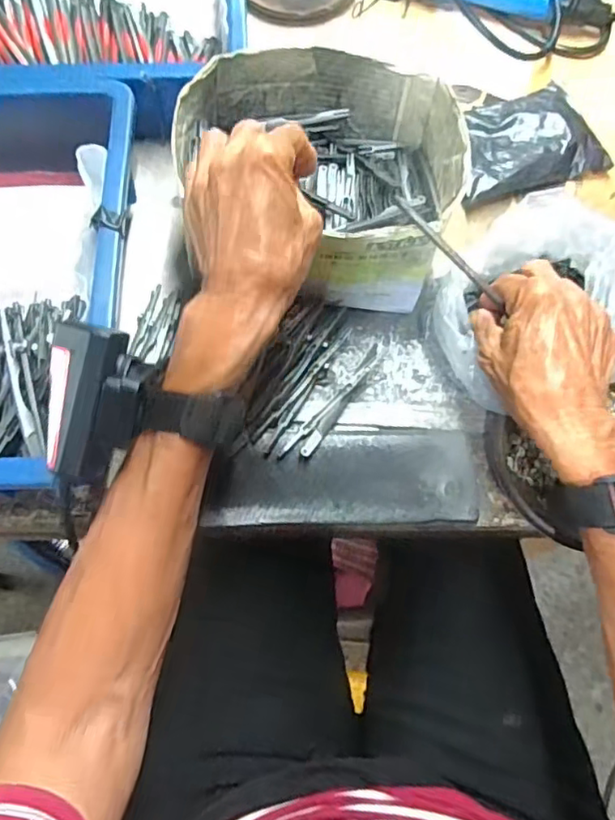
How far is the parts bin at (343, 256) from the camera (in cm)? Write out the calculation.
Edges: (174, 172), (469, 172)
Physical size ≈ 20.2 cm
Apparent size = 469 − 174 = 295 px
Focal length ≈ 580 px
Depth = focal length × physical size ÷ apparent size = 580 × 20.2 ÷ 295 = 39.7 cm
